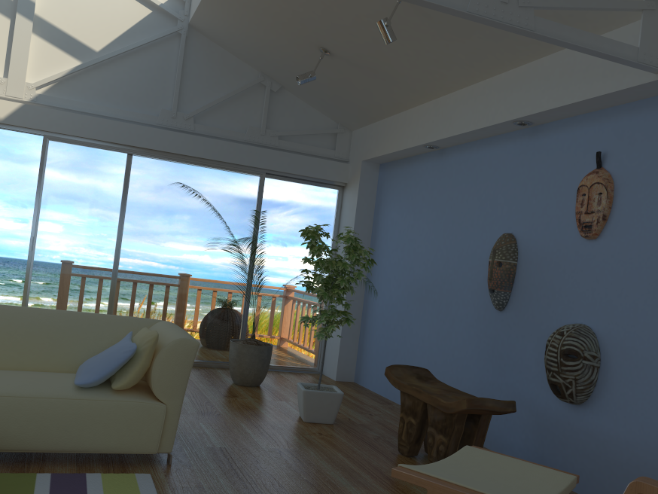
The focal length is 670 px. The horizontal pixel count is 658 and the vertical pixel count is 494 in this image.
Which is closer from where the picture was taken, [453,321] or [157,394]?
[157,394]

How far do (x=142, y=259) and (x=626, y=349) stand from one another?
432 cm

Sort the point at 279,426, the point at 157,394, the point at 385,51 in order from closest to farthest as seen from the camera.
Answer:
the point at 157,394 → the point at 279,426 → the point at 385,51

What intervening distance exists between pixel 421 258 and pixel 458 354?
1015 mm

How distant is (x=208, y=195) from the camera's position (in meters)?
6.48

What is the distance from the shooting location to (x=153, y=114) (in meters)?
6.32

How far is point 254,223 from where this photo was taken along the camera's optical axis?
240 inches

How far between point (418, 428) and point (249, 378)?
207 cm

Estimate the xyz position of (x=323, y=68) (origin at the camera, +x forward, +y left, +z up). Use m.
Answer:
(5.88, 0.05, 1.57)

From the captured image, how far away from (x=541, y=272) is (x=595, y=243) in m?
0.47

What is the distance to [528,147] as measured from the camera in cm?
453

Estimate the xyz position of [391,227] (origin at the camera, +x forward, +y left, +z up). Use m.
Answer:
(6.32, -0.59, 0.18)

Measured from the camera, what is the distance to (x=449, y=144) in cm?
540

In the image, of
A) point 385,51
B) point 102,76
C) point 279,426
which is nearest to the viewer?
point 279,426

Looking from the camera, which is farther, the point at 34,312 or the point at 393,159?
the point at 393,159

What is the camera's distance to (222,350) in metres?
6.55

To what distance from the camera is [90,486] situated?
2879 mm

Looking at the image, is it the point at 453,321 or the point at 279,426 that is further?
the point at 453,321

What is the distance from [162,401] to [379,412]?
7.91 feet

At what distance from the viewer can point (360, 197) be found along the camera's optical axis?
21.9 ft

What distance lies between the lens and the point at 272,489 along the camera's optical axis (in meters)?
3.16

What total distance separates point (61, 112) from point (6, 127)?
1.56 ft

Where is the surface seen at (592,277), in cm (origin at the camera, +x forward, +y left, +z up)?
(384, -151, -18)
